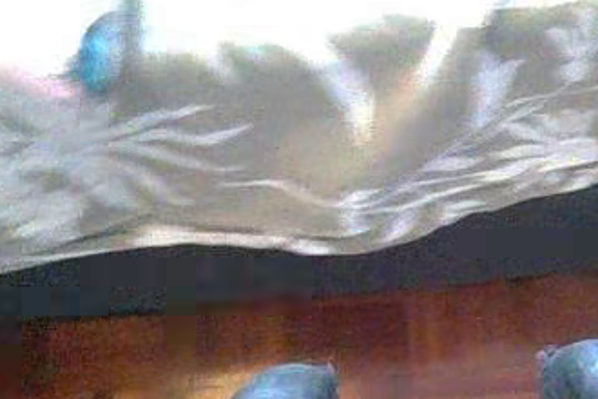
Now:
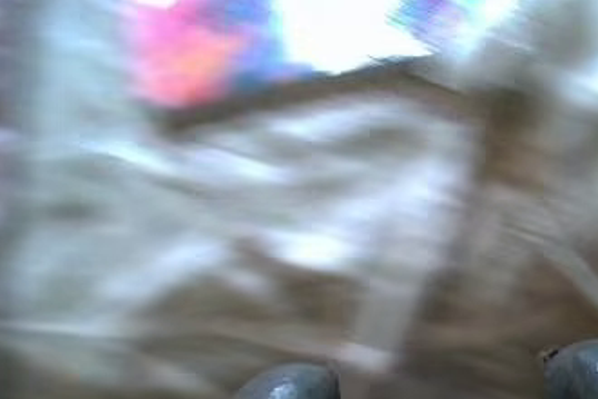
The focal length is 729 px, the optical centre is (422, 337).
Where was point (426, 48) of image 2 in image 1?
out of view
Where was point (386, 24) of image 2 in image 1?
out of view
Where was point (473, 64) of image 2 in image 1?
out of view
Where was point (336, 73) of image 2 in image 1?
out of view
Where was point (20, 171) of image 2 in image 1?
out of view
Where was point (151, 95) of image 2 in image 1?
out of view
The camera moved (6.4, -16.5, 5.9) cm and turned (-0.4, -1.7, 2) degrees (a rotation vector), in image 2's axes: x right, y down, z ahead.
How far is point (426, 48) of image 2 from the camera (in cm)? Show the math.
Same point in image 1: out of view, so can't triangulate
Estimated depth ≈ 32.4 cm
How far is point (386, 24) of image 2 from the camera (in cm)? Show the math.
Same point in image 1: out of view, so can't triangulate
Estimated depth ≈ 32.6 cm
